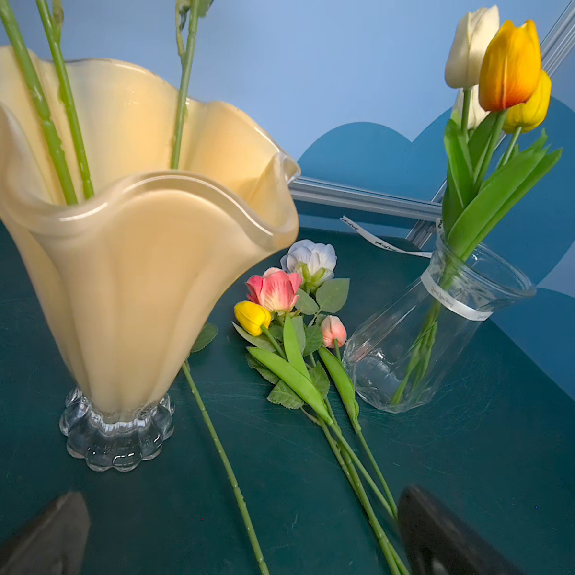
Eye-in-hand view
the yellow tulip at 510,73 lateral offset from jaws:
right by 6.7 inches
L/R of the cream tulip at 477,27 w.r.t. gripper:
right
fingertip advance needed to reach the yellow tulip at 510,73:
7.2 inches
